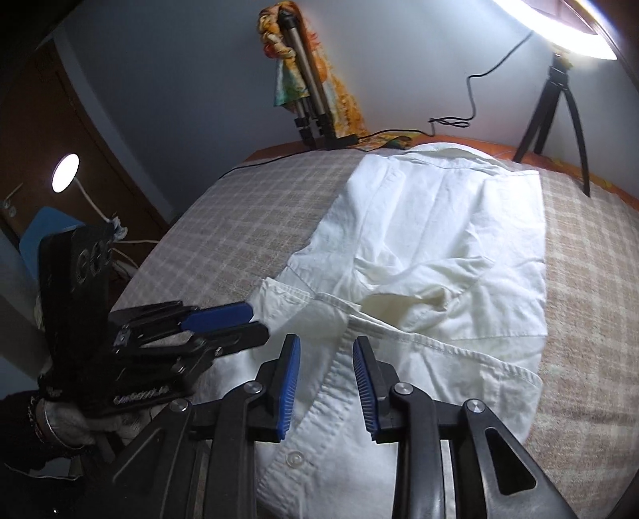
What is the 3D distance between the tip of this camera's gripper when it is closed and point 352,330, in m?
0.05

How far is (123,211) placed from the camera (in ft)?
4.01

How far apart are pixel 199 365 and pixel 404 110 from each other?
1.644 ft

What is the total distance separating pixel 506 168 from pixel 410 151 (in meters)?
0.15

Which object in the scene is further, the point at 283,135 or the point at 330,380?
the point at 283,135

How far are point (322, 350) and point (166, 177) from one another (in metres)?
1.52

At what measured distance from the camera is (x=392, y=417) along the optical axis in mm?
68

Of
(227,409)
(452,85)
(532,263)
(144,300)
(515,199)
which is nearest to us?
(227,409)

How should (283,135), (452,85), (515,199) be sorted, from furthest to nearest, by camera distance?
1. (283,135)
2. (452,85)
3. (515,199)

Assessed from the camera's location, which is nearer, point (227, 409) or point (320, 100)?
point (227, 409)

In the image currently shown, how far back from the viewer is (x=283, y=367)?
9.4cm

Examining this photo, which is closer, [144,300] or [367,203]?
[367,203]

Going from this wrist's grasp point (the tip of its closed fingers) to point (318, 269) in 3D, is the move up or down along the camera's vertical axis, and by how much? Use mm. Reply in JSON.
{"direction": "up", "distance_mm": 43}

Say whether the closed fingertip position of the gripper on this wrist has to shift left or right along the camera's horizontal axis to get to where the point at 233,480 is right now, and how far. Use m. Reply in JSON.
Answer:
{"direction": "left", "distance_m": 0.022}

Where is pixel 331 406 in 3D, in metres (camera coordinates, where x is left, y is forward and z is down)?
(-0.007, 0.157, 0.091)

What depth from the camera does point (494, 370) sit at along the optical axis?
0.397 ft

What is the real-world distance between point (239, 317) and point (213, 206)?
37.9 centimetres

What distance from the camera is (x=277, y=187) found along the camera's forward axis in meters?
0.42

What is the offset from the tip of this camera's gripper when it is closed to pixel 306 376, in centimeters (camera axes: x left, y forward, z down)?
(1.3, 4.3, 3.7)

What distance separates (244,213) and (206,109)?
1.752 ft

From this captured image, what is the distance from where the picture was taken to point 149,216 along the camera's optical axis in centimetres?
141.3

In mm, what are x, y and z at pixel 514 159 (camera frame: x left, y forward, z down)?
(-305, 271, -186)

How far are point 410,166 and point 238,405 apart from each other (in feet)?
1.13

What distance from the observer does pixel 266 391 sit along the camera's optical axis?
80 millimetres

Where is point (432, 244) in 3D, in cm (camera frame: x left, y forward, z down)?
(-10.8, 22.5, -3.1)

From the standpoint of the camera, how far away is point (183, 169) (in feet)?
3.34

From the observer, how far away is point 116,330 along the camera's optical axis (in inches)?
4.99
